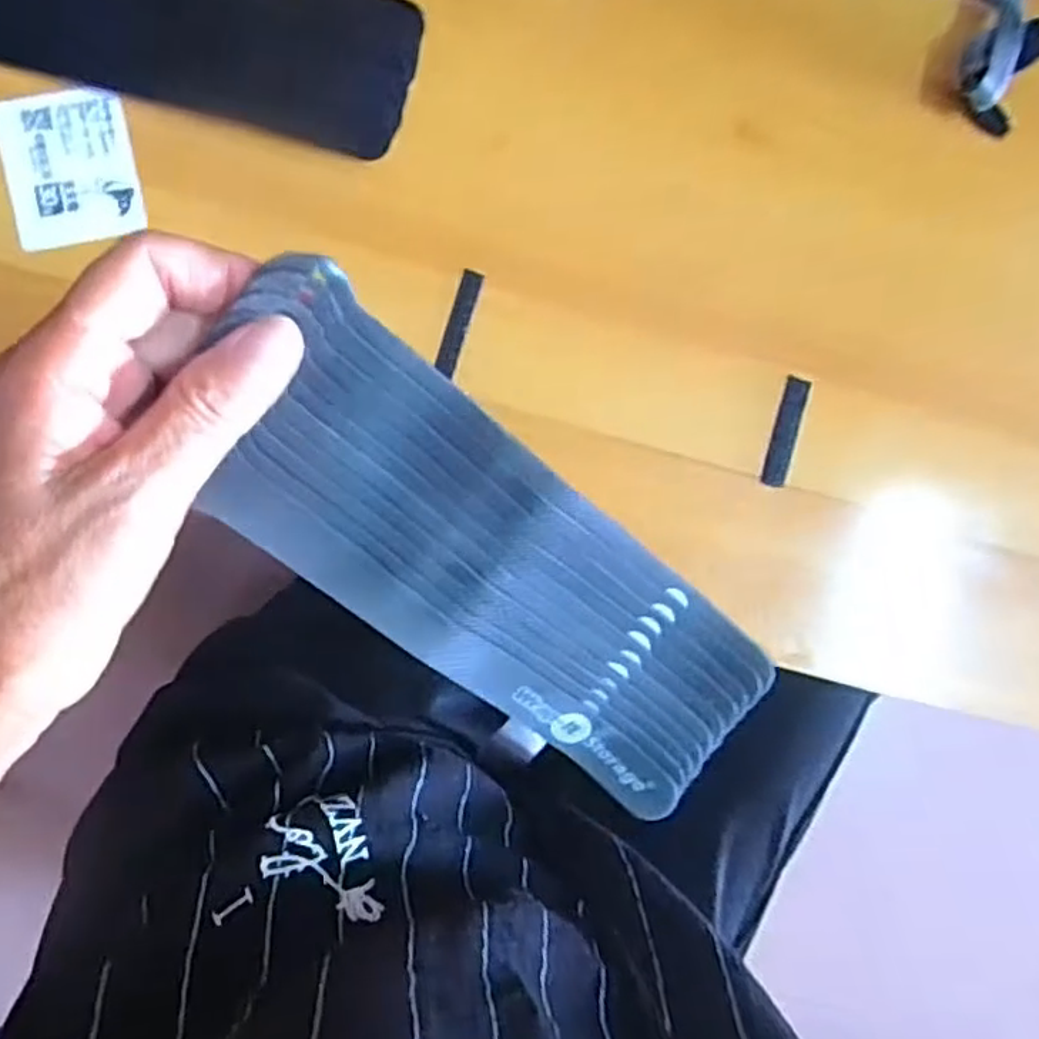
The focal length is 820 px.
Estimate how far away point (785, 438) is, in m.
0.344
